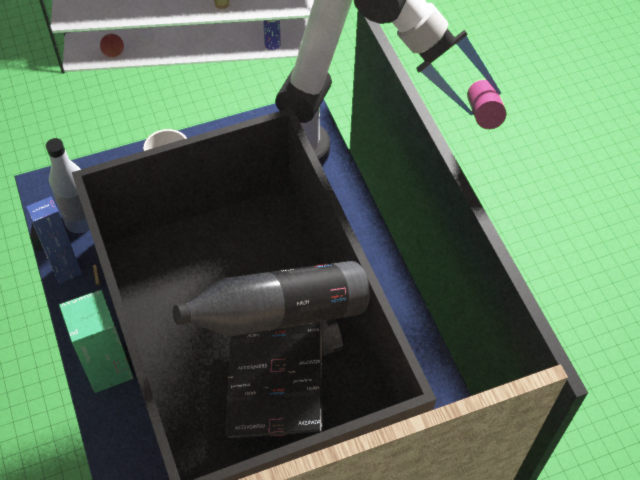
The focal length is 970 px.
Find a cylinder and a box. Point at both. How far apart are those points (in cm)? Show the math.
Cylinder: pixel (486, 105), depth ≈ 158.4 cm
Box: pixel (54, 239), depth ≈ 167.4 cm
Difference in the image plane ≈ 76.0 cm
Depth difference = 167.4 - 158.4 = 9.0 cm
Straight-line distance = √(difference in the image plane² + depth difference²) = √(76.0² + 9.0²) = 76.5 cm
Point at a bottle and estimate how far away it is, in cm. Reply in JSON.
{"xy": [65, 187], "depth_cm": 172.3}
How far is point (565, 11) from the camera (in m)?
3.28
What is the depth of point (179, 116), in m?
3.01
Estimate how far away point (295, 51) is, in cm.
315.0
